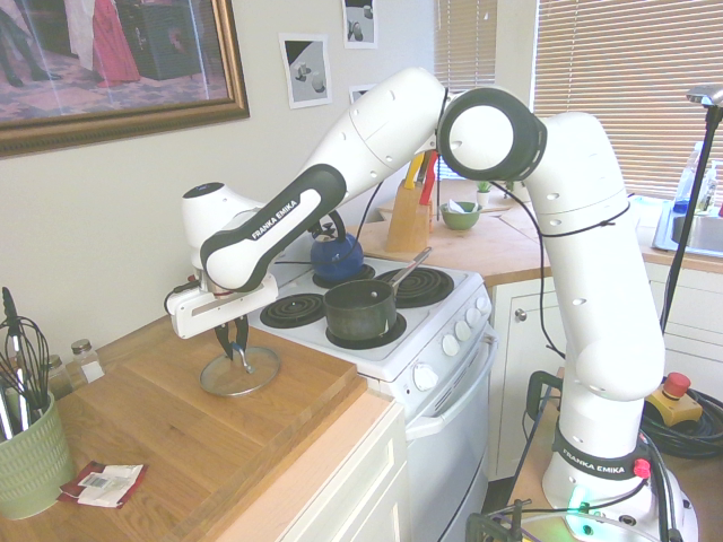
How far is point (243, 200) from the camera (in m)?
0.741
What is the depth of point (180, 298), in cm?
78.1
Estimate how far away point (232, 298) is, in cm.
83.8
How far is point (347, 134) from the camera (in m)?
0.602
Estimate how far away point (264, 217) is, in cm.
62.2
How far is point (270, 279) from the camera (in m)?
0.866
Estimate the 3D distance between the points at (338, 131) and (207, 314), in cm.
41.4
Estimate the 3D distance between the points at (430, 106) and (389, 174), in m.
0.110
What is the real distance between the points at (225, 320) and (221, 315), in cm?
1.3
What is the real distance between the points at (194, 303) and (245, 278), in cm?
18.4
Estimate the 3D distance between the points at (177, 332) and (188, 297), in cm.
6.6
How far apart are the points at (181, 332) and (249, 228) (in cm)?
28.1
